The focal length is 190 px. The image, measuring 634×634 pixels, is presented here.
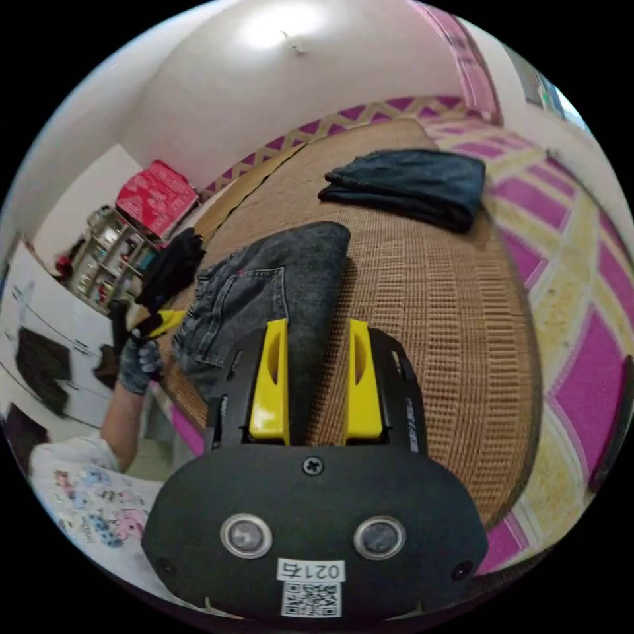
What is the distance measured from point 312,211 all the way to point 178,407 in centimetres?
58.8

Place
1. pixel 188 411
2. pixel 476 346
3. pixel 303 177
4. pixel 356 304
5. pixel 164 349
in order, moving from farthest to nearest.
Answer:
1. pixel 303 177
2. pixel 164 349
3. pixel 188 411
4. pixel 356 304
5. pixel 476 346

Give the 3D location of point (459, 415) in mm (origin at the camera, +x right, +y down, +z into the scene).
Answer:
(132, 88, 132)

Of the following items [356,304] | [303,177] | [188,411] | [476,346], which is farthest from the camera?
[303,177]

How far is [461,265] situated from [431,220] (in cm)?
10.9

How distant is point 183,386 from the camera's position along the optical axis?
36.2 centimetres

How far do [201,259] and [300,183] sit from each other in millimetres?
503

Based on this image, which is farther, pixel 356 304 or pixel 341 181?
pixel 341 181

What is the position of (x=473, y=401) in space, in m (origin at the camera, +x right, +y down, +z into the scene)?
(0.146, 0.076, 0.131)

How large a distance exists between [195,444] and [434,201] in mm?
623

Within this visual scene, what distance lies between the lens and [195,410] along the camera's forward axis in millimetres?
310

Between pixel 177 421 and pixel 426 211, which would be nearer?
pixel 426 211

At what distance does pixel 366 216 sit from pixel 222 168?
2673mm

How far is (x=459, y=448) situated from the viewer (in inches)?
4.60

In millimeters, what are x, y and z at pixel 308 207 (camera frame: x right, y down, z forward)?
(-29, -309, 455)

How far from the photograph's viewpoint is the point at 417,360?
0.176 m

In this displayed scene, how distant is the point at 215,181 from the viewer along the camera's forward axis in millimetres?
1963

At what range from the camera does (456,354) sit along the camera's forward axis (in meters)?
0.160

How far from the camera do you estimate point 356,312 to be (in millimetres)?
238

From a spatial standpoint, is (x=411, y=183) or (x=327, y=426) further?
(x=411, y=183)

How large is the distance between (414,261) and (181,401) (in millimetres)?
539

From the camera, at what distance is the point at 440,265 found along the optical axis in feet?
0.695

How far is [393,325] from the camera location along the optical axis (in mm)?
206
